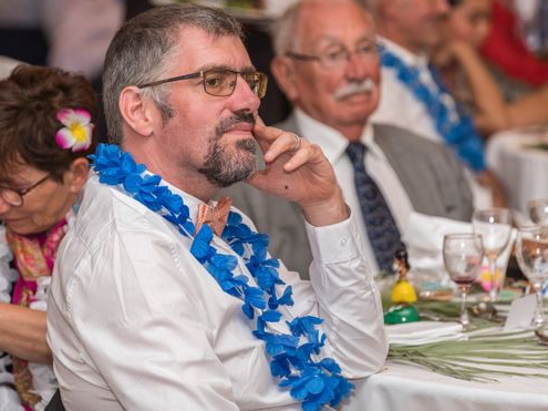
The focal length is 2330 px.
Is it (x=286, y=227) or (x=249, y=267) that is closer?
(x=249, y=267)

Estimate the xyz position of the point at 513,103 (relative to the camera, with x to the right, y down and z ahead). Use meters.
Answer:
(1.21, -0.51, 11.76)

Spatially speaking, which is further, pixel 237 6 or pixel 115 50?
pixel 237 6

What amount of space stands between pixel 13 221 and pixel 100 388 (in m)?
1.14

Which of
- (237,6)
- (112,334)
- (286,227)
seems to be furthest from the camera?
(237,6)

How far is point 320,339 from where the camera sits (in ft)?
14.6

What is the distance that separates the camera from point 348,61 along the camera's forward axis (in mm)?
6980

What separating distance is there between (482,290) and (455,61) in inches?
245

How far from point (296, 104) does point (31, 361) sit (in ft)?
8.46

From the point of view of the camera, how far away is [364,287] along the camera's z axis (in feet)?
14.8

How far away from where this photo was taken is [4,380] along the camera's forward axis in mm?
5055

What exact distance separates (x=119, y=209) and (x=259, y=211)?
2600mm

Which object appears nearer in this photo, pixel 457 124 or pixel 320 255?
pixel 320 255

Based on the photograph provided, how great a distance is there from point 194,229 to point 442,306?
3.37 feet

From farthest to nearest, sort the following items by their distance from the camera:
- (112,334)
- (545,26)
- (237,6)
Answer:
(545,26)
(237,6)
(112,334)

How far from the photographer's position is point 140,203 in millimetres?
4110

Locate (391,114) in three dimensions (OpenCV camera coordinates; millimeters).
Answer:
(438, -339, 8695)

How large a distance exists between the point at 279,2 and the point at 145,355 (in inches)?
233

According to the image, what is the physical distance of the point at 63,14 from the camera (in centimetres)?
1158

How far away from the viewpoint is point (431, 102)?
9.05 meters

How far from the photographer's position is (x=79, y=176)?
5.16m

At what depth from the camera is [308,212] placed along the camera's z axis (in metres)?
4.53

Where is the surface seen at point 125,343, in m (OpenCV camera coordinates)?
(-0.24, 0.22, 3.77)
